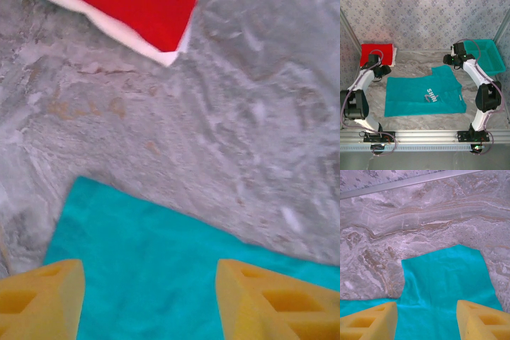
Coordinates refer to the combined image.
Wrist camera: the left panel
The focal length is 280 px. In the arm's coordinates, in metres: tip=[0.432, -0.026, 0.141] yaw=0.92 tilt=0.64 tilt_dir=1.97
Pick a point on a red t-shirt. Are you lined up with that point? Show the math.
Red t-shirt: pixel (147, 18)
Where the gripper would land if lowered straight down: (92, 232)
Offset right in the picture: about 0.021 m
Offset up in the picture: about 0.136 m
Picture right, in the arm's axes = (cos(yaw), sin(yaw)) = (cos(0.92), sin(0.92)) = (0.606, 0.796)
Picture up, in the arm's axes = (-sin(yaw), cos(yaw)) = (-0.796, 0.606)
Move = offset right * picture right + offset up * picture up = 0.021 * (0.606, 0.796) + 0.136 * (-0.796, 0.606) = (-0.096, 0.099) m
New position = tip + move = (0.432, -0.026) + (-0.096, 0.099) = (0.336, 0.073) m
Distance to move = sqrt((-0.096)^2 + 0.099^2) = 0.138 m
Lined up (within 0.02 m)? 0.138 >= 0.02, so no
